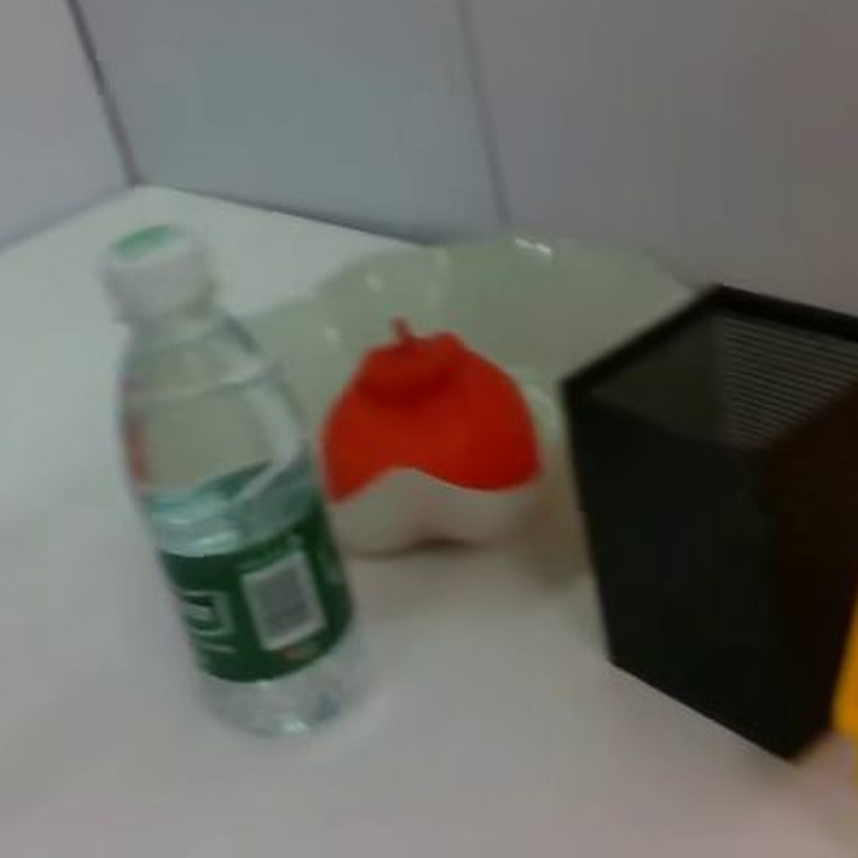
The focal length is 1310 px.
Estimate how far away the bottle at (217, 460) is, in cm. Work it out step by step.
Real span: about 17.9 cm
Endpoints: (141, 230), (307, 729)
Span in the image = sqrt((307 - 141)^2 + (729 - 230)^2) = 526 px
Distance from the camera = focal length * real span / span in the image = 1310 * 17.9 / 526 = 44.6 cm
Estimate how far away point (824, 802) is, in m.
0.371
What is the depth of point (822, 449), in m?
0.351
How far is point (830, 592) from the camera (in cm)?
37.2
